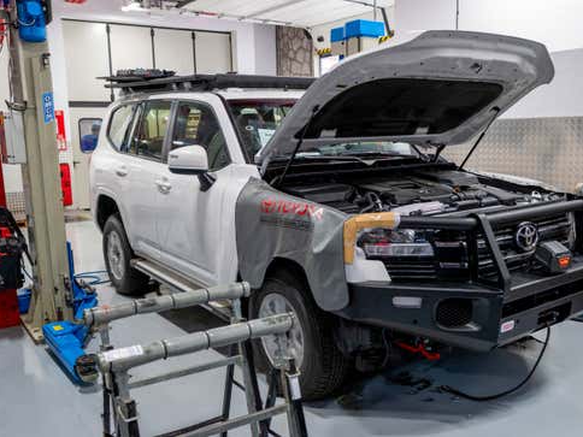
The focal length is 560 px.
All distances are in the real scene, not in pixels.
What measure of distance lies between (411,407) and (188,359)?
1.46m

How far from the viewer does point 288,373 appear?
175 cm

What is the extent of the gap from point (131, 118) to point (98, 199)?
0.89 m

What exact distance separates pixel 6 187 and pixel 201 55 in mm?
4687

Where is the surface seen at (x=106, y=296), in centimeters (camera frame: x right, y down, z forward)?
(-163, 69, 501)

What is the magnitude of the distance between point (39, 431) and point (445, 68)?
2.69m

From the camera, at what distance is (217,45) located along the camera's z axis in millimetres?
11879

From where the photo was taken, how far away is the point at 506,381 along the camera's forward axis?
3184mm

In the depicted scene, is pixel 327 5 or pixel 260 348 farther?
pixel 327 5

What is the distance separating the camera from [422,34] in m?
2.41

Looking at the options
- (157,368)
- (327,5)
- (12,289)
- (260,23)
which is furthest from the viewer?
(260,23)

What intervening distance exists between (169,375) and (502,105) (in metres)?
2.57

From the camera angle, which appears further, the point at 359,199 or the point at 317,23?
the point at 317,23

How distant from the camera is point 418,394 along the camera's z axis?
3.04 metres

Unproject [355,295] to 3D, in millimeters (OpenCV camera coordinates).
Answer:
(280, 334, 2426)

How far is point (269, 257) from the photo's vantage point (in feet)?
9.48

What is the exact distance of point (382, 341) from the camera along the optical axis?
2.65 m

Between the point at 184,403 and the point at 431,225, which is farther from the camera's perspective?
the point at 184,403

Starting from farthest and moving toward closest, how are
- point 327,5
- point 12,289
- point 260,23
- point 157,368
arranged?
point 260,23 > point 327,5 > point 12,289 > point 157,368

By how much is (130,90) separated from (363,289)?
3197mm

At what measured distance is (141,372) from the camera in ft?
11.3

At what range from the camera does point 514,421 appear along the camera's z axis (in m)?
2.75

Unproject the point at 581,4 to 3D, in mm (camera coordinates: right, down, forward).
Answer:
(2987, -2211, 5708)
